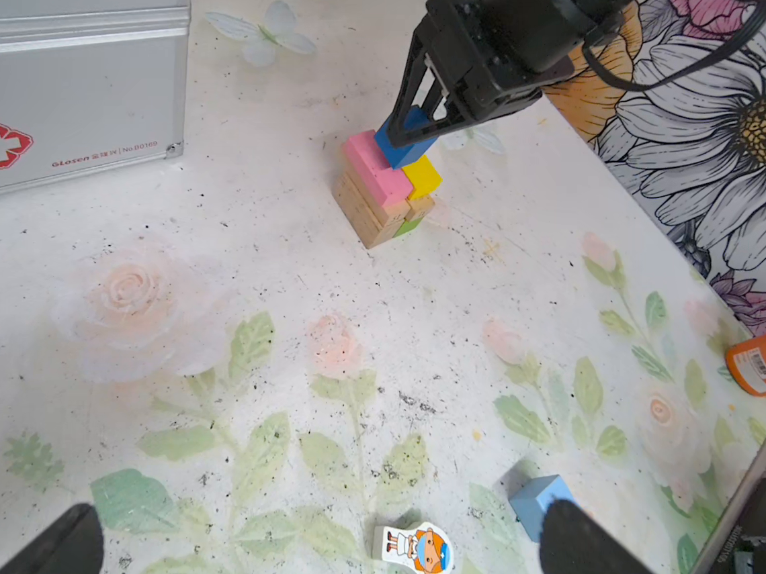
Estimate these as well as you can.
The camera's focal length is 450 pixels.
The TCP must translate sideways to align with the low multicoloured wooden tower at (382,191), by 1.9 in to the right.
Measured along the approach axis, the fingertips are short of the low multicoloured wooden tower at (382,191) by 11.1 in.
